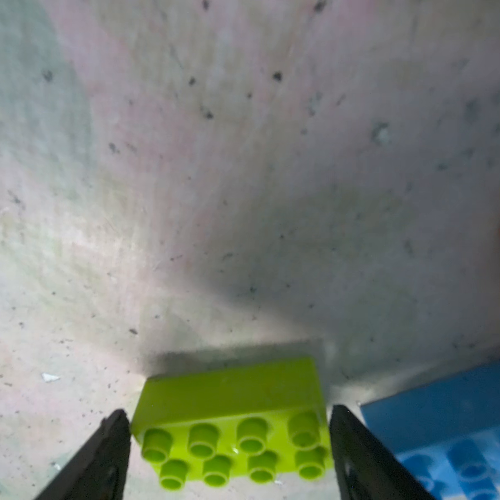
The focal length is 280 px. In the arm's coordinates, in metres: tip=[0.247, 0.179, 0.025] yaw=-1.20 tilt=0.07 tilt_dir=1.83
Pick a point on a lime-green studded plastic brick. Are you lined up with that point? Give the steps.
Lime-green studded plastic brick: pixel (231, 422)
Where the gripper would land: (224, 418)
Gap right in the image ≈ 0.002 m
Gap up in the image ≈ 0.002 m
Image right, in the arm's axes = (cos(yaw), sin(yaw)) = (cos(-1.20), sin(-1.20)) = (0.362, -0.932)
Image up, in the arm's axes = (-sin(yaw), cos(yaw)) = (0.932, 0.362)
Move = gap right × image right + gap up × image up = 0.002 × (0.362, -0.932) + 0.002 × (0.932, 0.362) = (0.003, -0.001) m
New position = tip + move = (0.247, 0.179) + (0.003, -0.001) = (0.250, 0.178) m
Length of the move = √(0.003² + (-0.001)²) = 0.003 m
Lined up (within 0.02 m)? 0.003 < 0.02, so yes
